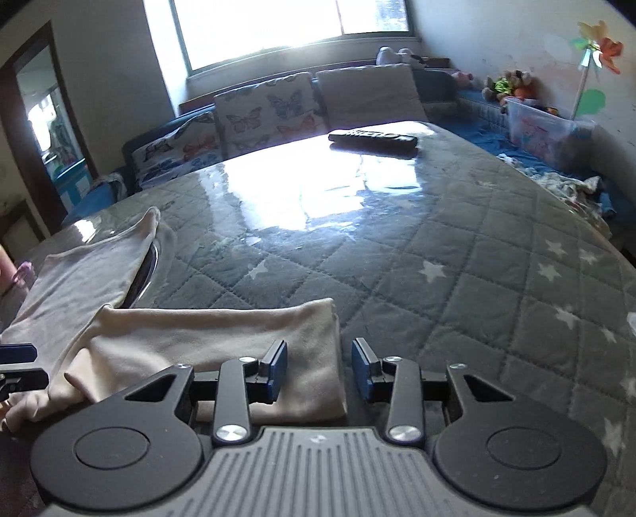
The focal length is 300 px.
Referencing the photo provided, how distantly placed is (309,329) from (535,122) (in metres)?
1.424

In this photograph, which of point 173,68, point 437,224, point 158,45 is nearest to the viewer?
point 437,224

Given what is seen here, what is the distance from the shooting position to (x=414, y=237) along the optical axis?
0.818 ft

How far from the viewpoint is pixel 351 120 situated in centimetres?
157.1

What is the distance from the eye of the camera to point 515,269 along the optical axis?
0.645ft

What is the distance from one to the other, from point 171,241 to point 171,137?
160.1 centimetres

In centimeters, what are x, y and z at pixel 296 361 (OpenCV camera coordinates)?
(-1.1, 4.4, 14.9)

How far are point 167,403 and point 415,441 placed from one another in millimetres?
60

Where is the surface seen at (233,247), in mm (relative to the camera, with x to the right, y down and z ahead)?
(-85, -29, 290)

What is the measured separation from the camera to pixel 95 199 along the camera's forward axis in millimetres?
1281

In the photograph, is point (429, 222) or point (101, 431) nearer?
point (101, 431)

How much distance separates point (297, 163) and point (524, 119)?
1251 mm

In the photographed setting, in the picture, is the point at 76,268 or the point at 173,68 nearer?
the point at 76,268

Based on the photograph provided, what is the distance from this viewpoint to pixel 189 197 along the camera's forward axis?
433mm

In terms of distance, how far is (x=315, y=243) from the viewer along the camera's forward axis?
26.9cm

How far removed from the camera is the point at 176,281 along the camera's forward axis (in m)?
0.266

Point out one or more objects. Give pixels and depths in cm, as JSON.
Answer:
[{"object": "black remote", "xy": [372, 138], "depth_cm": 44.0}, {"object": "plastic toy bin", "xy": [544, 127], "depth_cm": 87.6}]

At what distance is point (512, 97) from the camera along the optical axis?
106.9cm
